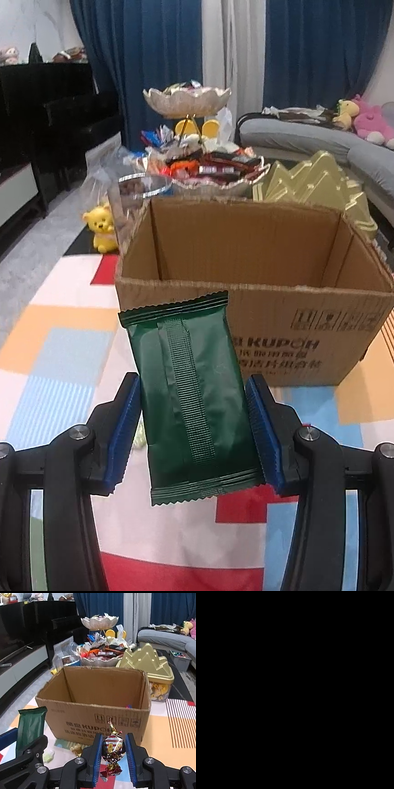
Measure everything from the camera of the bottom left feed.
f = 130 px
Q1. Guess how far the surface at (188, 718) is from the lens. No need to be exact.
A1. 1 foot.

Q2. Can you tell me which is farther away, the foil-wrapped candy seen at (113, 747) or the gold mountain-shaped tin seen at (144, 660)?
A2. The gold mountain-shaped tin.

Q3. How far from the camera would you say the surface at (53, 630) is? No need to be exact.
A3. 5 feet.

